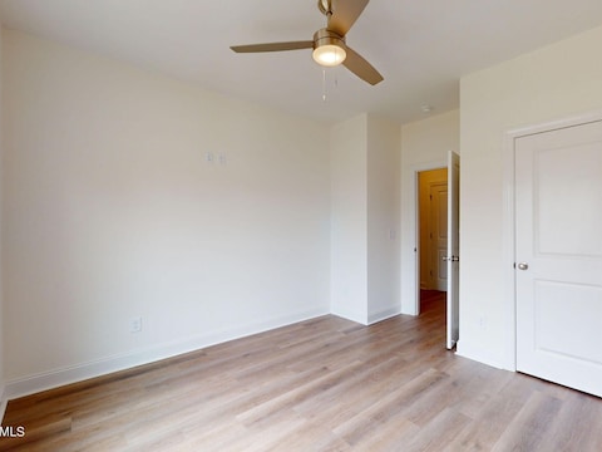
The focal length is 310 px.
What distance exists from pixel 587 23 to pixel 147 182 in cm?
370

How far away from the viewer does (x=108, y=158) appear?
2803 millimetres

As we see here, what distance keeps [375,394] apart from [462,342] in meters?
1.17

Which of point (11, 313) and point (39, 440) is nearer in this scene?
point (39, 440)

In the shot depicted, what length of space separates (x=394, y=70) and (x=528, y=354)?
2743 millimetres

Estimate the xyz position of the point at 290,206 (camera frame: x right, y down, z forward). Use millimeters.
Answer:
(-110, -246, 3976)

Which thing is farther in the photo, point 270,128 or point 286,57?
point 270,128

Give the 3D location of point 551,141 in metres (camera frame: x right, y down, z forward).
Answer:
(2.01, -0.68, 2.28)

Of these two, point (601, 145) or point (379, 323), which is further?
point (379, 323)

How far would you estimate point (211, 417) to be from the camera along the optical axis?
2.11 m

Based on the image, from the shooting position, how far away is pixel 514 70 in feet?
8.15

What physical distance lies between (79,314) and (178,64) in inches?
89.1

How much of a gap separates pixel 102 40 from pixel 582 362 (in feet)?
14.5

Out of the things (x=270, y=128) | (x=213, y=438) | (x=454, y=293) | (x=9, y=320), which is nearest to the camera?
(x=213, y=438)

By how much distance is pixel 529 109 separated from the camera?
7.87ft

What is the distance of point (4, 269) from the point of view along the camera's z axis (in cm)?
243

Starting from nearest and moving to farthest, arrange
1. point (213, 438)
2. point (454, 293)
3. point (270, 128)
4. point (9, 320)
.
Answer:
1. point (213, 438)
2. point (9, 320)
3. point (454, 293)
4. point (270, 128)

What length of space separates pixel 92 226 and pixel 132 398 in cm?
139

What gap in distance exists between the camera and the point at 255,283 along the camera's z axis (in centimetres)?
367

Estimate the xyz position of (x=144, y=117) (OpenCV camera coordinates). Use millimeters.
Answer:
(-1404, -991, 2981)

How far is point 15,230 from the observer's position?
2.46 meters

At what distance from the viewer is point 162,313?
10.1 feet

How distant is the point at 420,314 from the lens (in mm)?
4195
